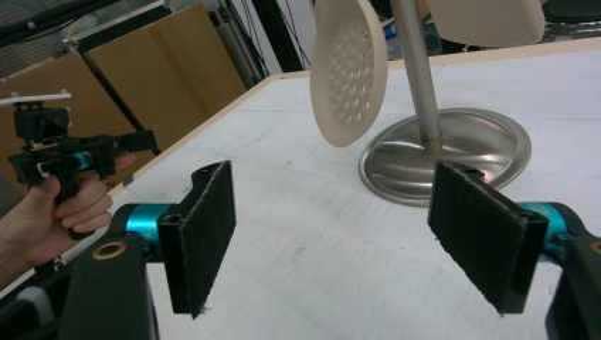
> Compute the depth of the spot at pixel <299, 305> in camera coordinates. No need to be exact.
220 millimeters
> Along the camera's optical axis, how much farther is the spot at pixel <279, 71> than the spot at pixel <362, 201>? No need to be exact.
1285 millimeters
> distance camera the spot at pixel <255, 60>
No need to be exact.
1427 millimeters
> Is the spot at pixel <55, 166> farther from the camera than the spoon near <349, 72>, or is it the other way around?
The spot at pixel <55, 166>
> whether the spot at pixel <210, 98> is farther from the viewer than the spot at pixel <98, 58>
True or false?
True
